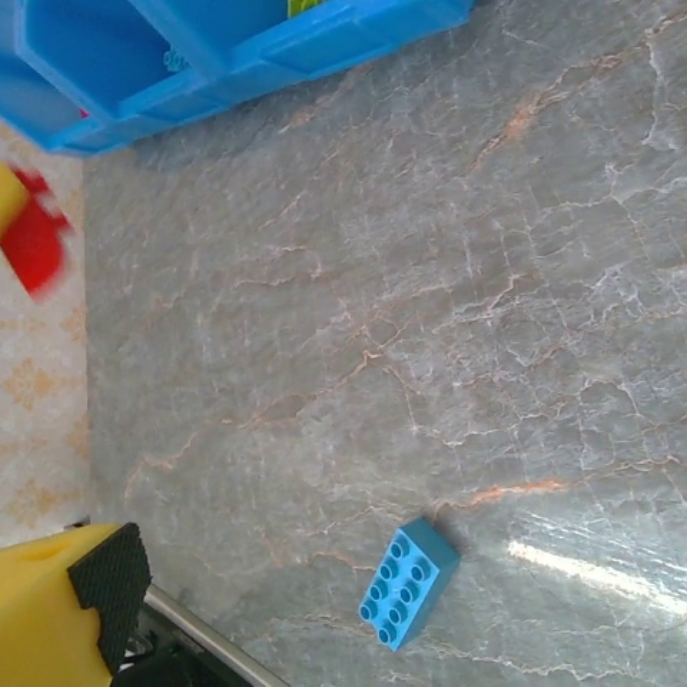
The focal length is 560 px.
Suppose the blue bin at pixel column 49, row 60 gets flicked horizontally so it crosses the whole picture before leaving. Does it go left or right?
right
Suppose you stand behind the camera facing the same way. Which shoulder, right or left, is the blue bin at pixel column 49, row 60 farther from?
right
